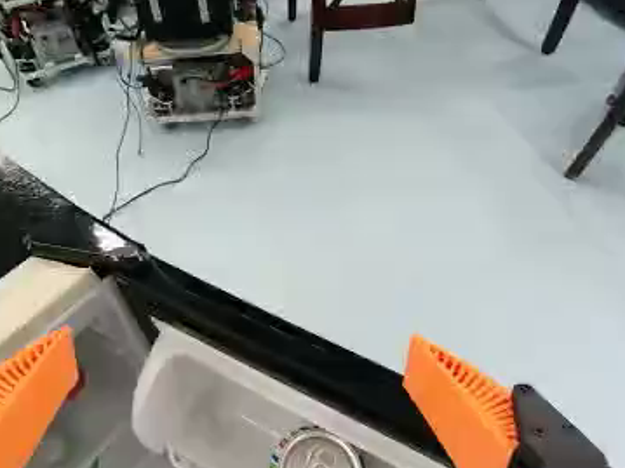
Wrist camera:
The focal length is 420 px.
Which is closer to where the photo was taken from, pixel (288,169) or pixel (343,449)?
pixel (343,449)
does pixel (20,66) sit closer to the lens than pixel (479,308) does
No.
What depth would a depth sensor at the camera report for pixel (573,253)? Give it in m. Just the number.
1.38
How much further from the camera does pixel (295,96) appear to be than pixel (260,390)? Give it in m. Just the number.
1.65
What is the Euclidean distance between pixel (343,449) and pixel (260,390)? Give it in m. Just the number.
0.07
